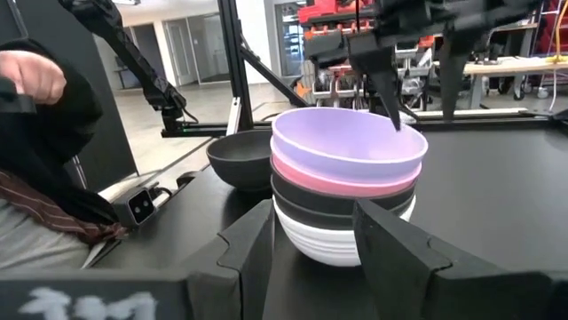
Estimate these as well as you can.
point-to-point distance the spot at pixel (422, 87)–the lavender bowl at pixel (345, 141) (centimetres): 226
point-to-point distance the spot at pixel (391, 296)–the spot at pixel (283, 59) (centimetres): 513
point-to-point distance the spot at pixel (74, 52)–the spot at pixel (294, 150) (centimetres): 273
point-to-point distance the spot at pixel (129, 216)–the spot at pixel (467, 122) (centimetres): 71
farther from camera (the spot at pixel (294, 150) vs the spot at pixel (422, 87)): spot at pixel (422, 87)
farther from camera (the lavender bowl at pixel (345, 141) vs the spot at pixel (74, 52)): spot at pixel (74, 52)
